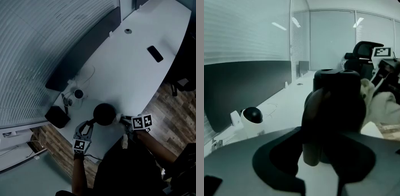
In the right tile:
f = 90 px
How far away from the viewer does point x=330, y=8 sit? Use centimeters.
That's 134.9 cm.
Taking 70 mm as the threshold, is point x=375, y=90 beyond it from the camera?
yes
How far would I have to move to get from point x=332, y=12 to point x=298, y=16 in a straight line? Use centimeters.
~130.8 cm
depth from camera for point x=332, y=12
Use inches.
Estimated at 55.4 in.
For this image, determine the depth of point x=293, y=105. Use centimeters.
The camera is 49.1 cm from point x=293, y=105.
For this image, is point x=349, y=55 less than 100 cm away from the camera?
no
